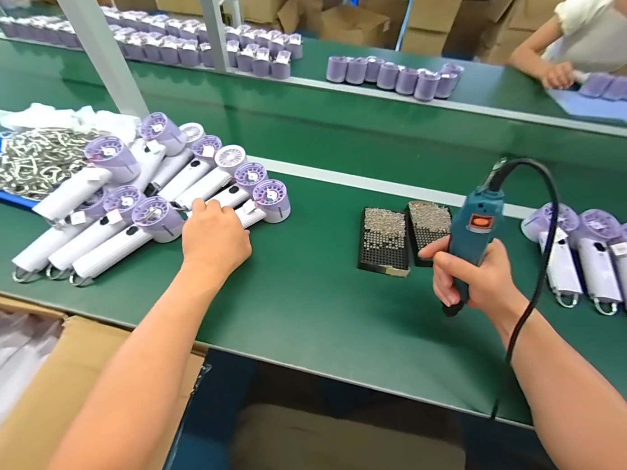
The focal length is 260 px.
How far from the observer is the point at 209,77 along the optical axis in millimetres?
985

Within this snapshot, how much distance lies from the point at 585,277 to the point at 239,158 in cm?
71.2

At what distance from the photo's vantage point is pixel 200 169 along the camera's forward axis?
1.884 ft

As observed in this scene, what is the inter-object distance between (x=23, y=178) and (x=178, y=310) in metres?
0.506

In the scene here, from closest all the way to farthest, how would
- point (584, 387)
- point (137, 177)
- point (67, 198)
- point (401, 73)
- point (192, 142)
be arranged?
point (584, 387) → point (67, 198) → point (137, 177) → point (192, 142) → point (401, 73)

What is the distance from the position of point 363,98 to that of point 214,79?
0.554m

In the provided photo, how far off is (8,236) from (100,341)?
559 mm

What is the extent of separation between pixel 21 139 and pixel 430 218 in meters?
0.892

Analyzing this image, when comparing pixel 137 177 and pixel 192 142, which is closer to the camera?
pixel 137 177

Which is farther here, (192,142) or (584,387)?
(192,142)

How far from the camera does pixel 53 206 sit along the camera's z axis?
1.418 feet

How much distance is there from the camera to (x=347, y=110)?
3.321 feet

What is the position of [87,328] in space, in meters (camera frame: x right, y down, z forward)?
(-0.357, 0.147, 0.420)

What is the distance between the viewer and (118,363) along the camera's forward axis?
291mm

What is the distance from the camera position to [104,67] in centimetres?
51.0

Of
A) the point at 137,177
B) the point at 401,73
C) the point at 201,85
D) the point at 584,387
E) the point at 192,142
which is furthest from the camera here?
the point at 201,85

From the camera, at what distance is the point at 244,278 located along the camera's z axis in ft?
1.824

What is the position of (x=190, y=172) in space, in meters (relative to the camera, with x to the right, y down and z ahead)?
(-0.265, -0.135, 0.573)

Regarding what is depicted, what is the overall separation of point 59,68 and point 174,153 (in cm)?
155.7

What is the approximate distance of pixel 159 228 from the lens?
0.464 meters

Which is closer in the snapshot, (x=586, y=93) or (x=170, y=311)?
(x=170, y=311)

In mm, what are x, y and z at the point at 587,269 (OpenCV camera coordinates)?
(520, 64, 500)

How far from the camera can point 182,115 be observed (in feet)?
3.261
